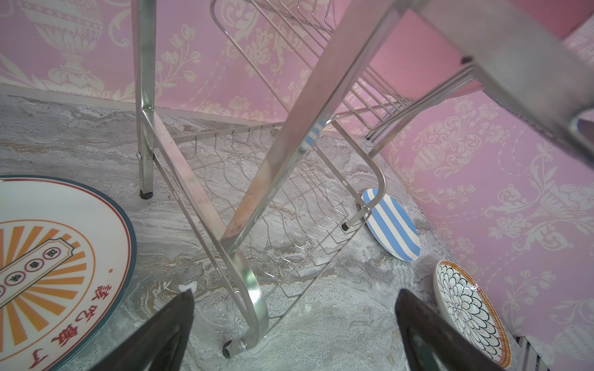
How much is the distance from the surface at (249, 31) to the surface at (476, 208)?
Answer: around 78.4 cm
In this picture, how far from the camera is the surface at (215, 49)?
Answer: around 39.4 cm
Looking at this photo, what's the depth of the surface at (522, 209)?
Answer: around 57.5 cm
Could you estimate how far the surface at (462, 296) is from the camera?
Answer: around 52.8 cm
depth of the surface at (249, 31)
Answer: around 39.5 cm
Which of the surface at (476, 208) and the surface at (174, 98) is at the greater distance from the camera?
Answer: the surface at (476, 208)
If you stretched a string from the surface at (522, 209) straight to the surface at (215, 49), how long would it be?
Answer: around 85.9 cm
